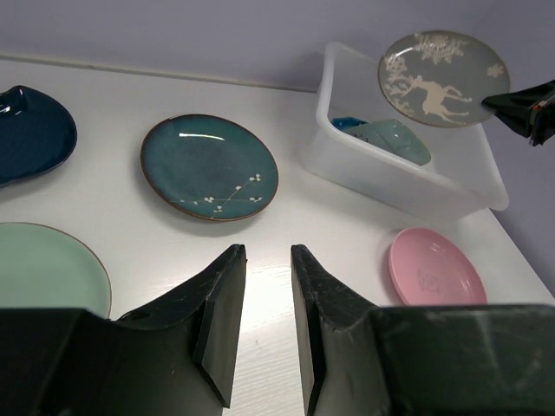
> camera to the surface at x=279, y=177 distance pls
I'd say 596 mm.
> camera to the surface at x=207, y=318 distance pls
I'd say 78 mm.
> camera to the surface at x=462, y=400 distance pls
I'd say 28 mm.
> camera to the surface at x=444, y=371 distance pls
I'd say 30 mm.
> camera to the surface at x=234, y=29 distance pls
I'd say 626 mm.
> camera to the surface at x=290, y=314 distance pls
I'd say 459 mm.
